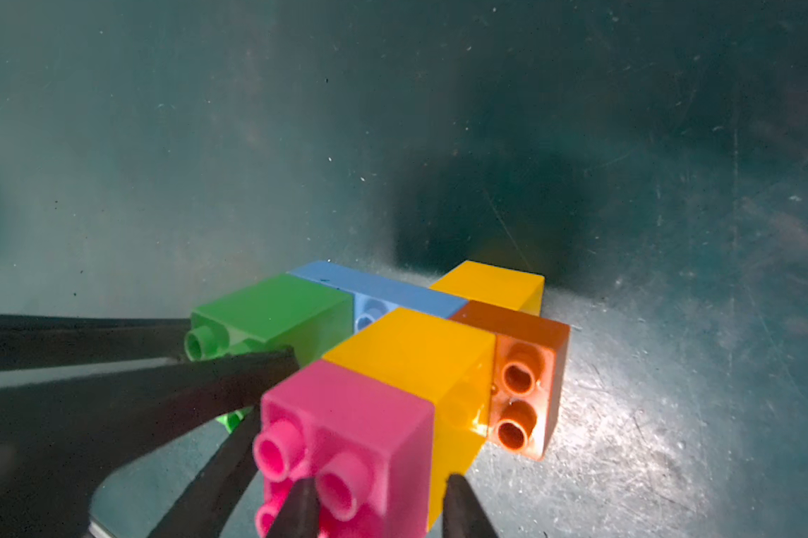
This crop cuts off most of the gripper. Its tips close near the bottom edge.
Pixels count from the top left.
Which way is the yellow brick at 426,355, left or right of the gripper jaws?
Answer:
Right
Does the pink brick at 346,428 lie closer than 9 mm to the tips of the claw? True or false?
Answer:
False
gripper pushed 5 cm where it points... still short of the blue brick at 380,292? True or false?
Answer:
True
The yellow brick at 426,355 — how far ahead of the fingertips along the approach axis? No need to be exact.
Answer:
~1 in
